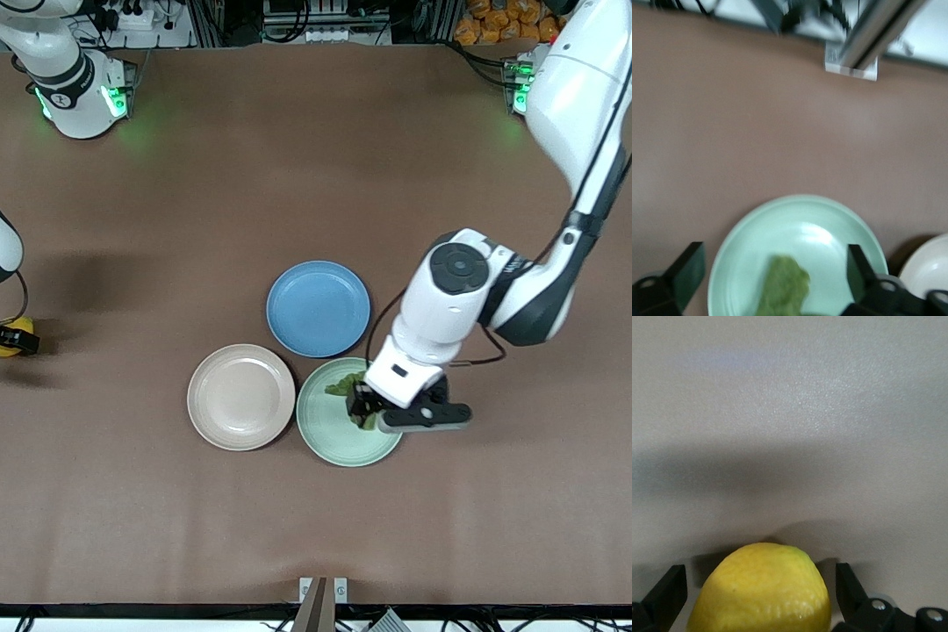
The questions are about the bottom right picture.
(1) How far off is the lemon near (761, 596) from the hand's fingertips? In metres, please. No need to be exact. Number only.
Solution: 0.06
